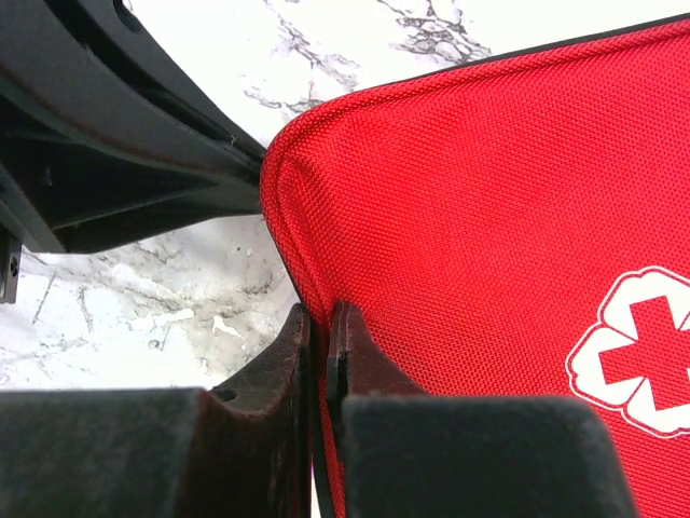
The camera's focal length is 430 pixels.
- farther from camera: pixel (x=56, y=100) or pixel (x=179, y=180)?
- Pixel (x=179, y=180)
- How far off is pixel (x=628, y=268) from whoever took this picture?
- 5.9 inches
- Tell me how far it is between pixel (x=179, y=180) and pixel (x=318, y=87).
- 5.0 inches
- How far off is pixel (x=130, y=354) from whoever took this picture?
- 9.4 inches
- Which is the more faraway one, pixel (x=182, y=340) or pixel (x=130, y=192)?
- Pixel (x=182, y=340)
